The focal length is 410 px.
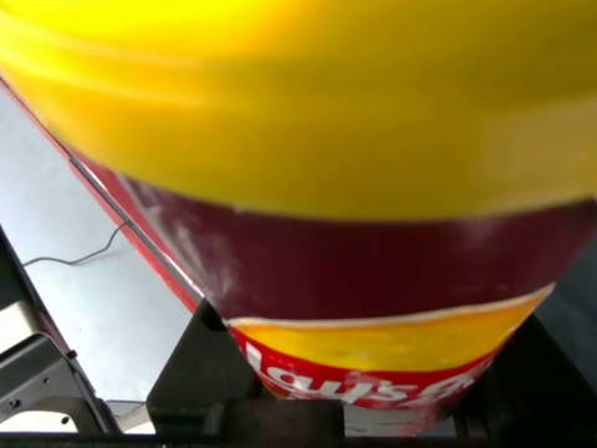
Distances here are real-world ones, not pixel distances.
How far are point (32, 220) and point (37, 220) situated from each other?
0.021 meters

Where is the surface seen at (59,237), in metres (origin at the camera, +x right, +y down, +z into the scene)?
(-0.826, 0.045, 1.450)

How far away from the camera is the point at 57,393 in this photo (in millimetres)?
455

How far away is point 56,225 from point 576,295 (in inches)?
62.65

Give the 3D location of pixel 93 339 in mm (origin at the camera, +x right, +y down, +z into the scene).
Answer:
(-624, 352, 1277)

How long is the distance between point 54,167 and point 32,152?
14.7cm

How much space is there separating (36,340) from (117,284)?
926 millimetres

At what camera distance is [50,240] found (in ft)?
4.755

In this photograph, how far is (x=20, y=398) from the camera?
1.478ft

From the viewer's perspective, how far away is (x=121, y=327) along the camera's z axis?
1.276 meters

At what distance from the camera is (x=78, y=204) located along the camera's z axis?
1.493 metres

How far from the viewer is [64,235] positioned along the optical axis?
1.448 meters

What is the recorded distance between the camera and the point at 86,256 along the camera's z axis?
1401 millimetres

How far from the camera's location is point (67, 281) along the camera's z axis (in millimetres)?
1383

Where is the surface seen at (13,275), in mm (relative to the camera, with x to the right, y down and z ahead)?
(-341, 62, 504)

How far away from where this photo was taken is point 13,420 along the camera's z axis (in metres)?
0.439
